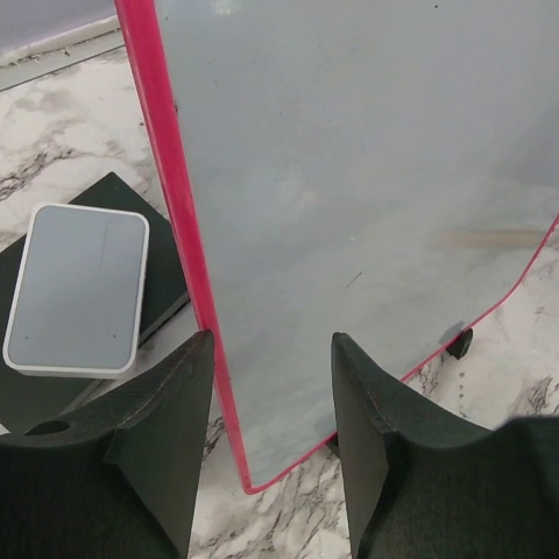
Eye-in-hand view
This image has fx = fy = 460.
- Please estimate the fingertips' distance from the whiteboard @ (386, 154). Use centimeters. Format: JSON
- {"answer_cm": 7.3}
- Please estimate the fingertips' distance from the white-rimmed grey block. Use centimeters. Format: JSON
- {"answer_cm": 16.5}
